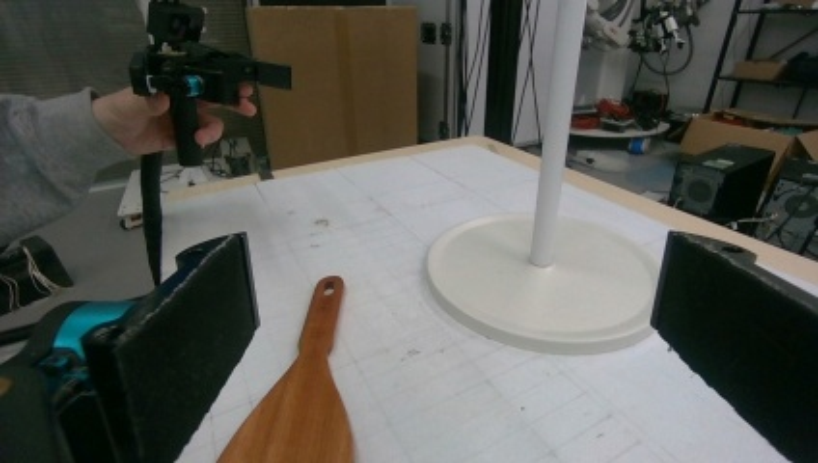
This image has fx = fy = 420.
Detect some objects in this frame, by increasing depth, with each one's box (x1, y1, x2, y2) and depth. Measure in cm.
wooden spatula: [218, 276, 353, 463]; 24.6 cm
white round stand: [426, 214, 658, 353]; 33.4 cm
black computer tower: [754, 158, 818, 255]; 140.6 cm
black computer tower: [668, 145, 776, 224]; 144.8 cm
cardboard box: [247, 6, 419, 170]; 192.7 cm
cardboard box: [681, 110, 818, 187]; 233.0 cm
cardboard box: [731, 60, 787, 81]; 250.2 cm
white round stand: [569, 122, 669, 139]; 276.2 cm

